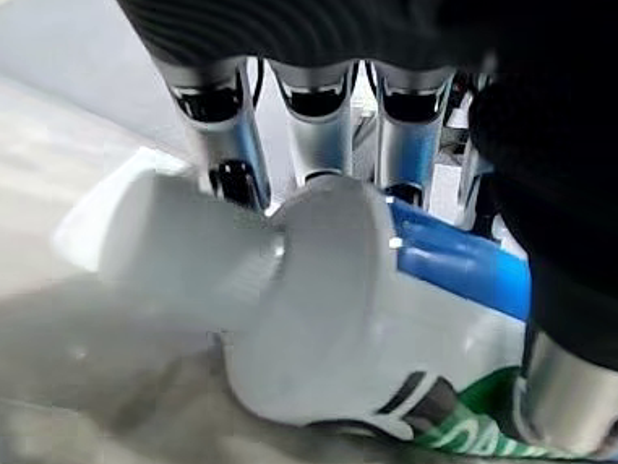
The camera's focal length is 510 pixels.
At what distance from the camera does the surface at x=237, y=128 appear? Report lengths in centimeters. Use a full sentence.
The camera is separated from the surface at x=237, y=128 by 12.5 cm.
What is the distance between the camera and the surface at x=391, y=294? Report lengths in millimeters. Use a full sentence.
The range from the camera to the surface at x=391, y=294 is 104 mm.
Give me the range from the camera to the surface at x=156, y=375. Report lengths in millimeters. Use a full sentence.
In camera coordinates, the surface at x=156, y=375 has a depth of 130 mm.
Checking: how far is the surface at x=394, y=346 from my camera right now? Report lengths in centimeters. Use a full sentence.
In this image, the depth of the surface at x=394, y=346 is roughly 10.5 cm.
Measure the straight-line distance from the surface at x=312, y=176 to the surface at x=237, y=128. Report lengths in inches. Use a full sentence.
The surface at x=312, y=176 and the surface at x=237, y=128 are 1.2 in apart.
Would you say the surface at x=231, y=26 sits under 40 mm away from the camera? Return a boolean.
False
